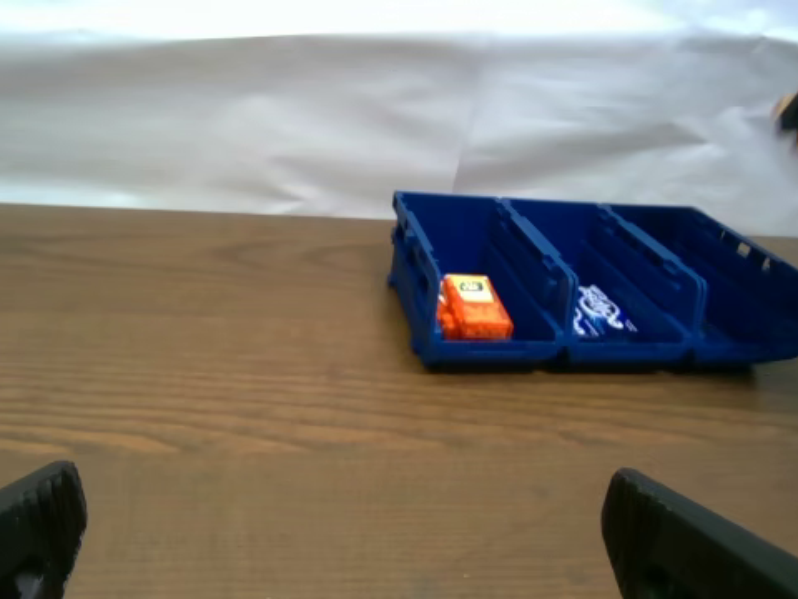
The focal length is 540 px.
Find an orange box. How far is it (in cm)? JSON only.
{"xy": [474, 308], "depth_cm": 39.1}
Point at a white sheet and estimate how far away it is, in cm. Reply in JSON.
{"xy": [275, 107], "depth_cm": 55.5}
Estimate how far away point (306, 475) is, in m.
0.310
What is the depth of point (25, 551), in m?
0.084
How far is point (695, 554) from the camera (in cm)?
6.9
